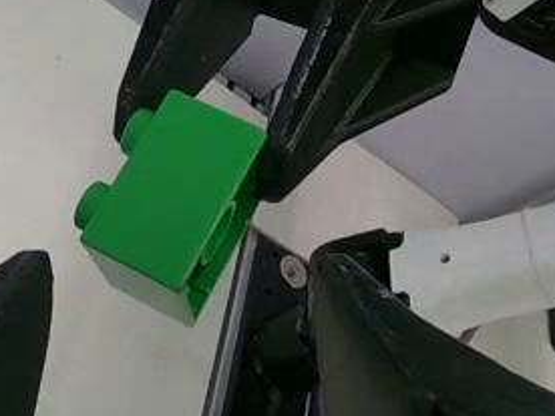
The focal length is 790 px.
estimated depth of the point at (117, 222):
123 millimetres.
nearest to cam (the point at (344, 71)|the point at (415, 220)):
The point at (344, 71).
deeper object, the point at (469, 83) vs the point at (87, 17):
The point at (469, 83).
